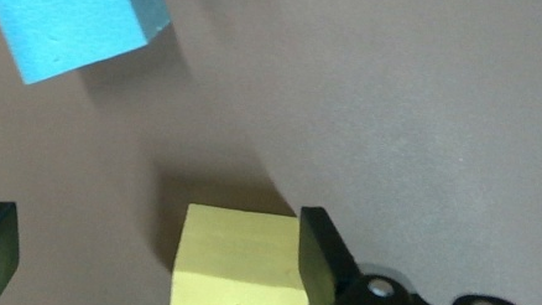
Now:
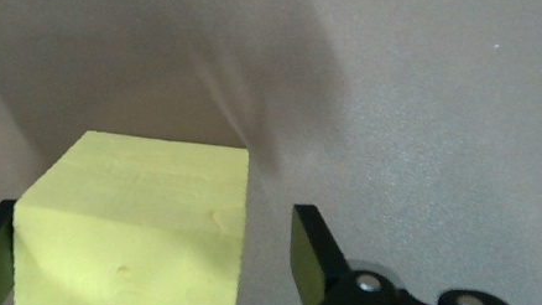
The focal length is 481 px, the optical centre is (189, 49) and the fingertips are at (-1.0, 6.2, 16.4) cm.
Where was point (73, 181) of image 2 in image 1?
[199, 250]
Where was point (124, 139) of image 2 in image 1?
[217, 211]
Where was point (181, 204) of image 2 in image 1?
[267, 266]
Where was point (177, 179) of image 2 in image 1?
[260, 246]
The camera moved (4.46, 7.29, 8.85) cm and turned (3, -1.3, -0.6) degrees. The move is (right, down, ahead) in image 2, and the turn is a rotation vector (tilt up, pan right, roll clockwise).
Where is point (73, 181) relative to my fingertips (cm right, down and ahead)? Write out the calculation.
Match in image 1: (199, 250)
Lens distortion: small
Corrected for the turn = (199, 250) rotated by (-3, 1.3, 0.6) degrees = (208, 281)
Shift in x = 208 - 73 = 135 px
Pixels from centre = 208 - 189 = 19 px
Depth = (focal length * move right - pixels from centre * move ahead) / shift = (481 * 4.46 - 19 * 8.85) / 135 = (2145.26 - 168.15) / 135 = 1977.11 / 135 = 14.6 cm
Right of the camera = (x - centre x) * depth / focal length = (73 - 189) * 14.6 / 481 = -3.5 cm
Down from the camera = (y - centre y) * depth / focal length = (181 - 49) * 14.6 / 481 = 4.0 cm
Offset = (right, down, depth) - fingertips = (-3.5, 4.0, 14.6) - (-1.0, 6.2, 16.4) = (-2.5, -2.2, -1.8) cm
Would the fingertips close on that exact spot? no
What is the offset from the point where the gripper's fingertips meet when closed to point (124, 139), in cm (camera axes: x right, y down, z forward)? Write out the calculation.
Match in image 1: (217, 211)
Lens distortion: small
Corrected for the turn = (217, 211) rotated by (-3, 1.3, 0.6) degrees = (227, 240)
Shift in x = 227 - 124 = 103 px
Pixels from centre = 227 - 189 = 38 px
Depth = (focal length * move right - pixels from centre * move ahead) / shift = (481 * 4.46 - 38 * 8.85) / 103 = (2145.26 - 336.3) / 103 = 1808.96 / 103 = 17.6 cm
Right of the camera = (x - centre x) * depth / focal length = (124 - 189) * 17.6 / 481 = -2.4 cm
Down from the camera = (y - centre y) * depth / focal length = (139 - 49) * 17.6 / 481 = 3.3 cm
Offset = (right, down, depth) - fingertips = (-2.4, 3.3, 17.6) - (-1.0, 6.2, 16.4) = (-1.4, -2.9, 1.2) cm
Would the fingertips close on that exact spot? no
